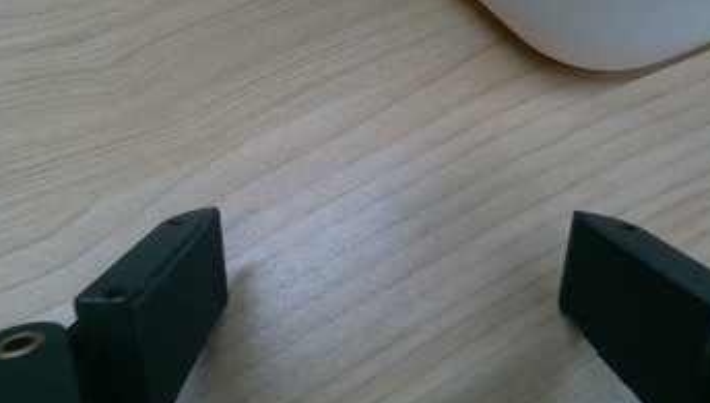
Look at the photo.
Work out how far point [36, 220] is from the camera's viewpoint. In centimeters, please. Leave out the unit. 11.3
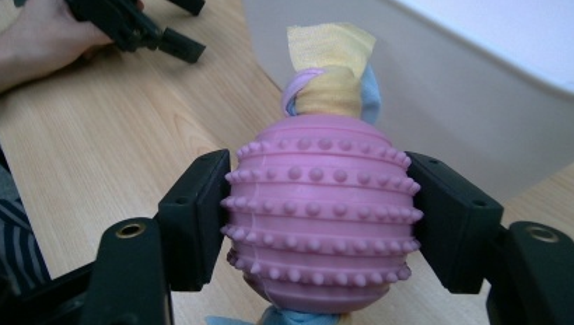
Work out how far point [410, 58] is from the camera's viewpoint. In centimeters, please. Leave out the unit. 13.2
